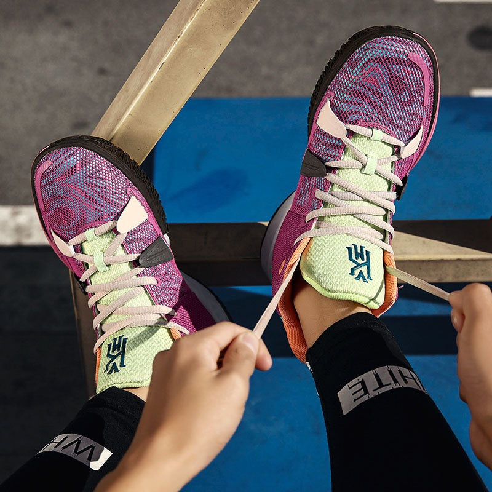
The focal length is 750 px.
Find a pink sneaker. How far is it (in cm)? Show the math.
Position in the image: (355, 173)
Opposite edges: (296, 355), (401, 28)
Span in pixels = √((401 − 296)² + (355 − 28)²) = 343 px
Real span ≈ 27.2 cm
Depth = focal length × real span / span in pixels = 750 × 27.2 / 343 = 59.5 cm
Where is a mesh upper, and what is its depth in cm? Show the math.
Position in the image: (370, 106)
Opposite edges: (291, 347), (404, 39)
Span in pixels = √((404 − 291)² + (347 − 39)²) = 328 px
Real span ≈ 26.0 cm
Depth = focal length × real span / span in pixels = 750 × 26.0 / 328 = 59.5 cm
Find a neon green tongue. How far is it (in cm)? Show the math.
Position in the image: (347, 251)
Opposite edges: (341, 299), (369, 139)
Span in pixels = √((369 − 341)² + (299 − 139)²) = 162 px
Real span ≈ 12.1 cm
Depth = focal length × real span / span in pixels = 750 × 12.1 / 162 = 56.0 cm
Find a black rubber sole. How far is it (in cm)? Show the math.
Position in the image: (117, 162)
Opposite edges: (50, 144), (163, 209)
Span in pixels = √((163 − 50)² + (209 − 144)²) = 130 px
Real span ≈ 10.4 cm
Depth = focal length × real span / span in pixels = 750 × 10.4 / 130 = 60.0 cm
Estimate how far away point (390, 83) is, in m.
0.592
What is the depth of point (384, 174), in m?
0.597
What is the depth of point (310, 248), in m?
0.570
